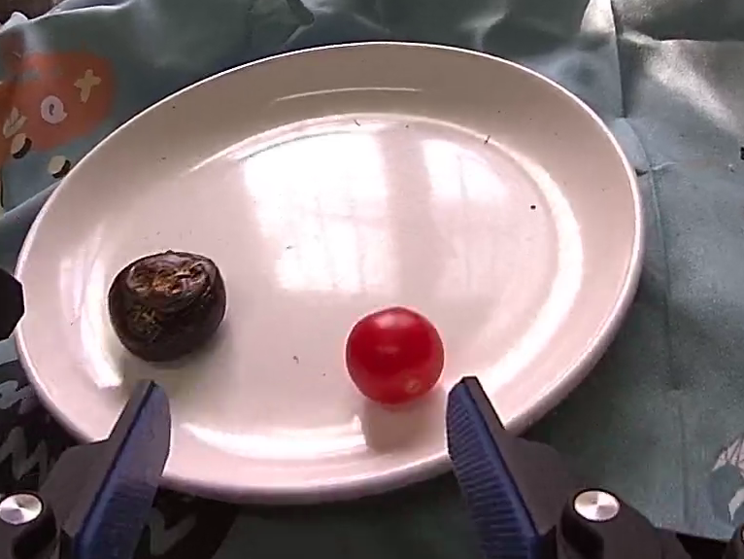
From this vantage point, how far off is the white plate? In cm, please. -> 28.3
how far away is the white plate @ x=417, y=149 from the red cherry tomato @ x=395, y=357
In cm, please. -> 13.8
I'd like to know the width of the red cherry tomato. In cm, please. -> 3.0
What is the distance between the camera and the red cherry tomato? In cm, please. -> 17.2
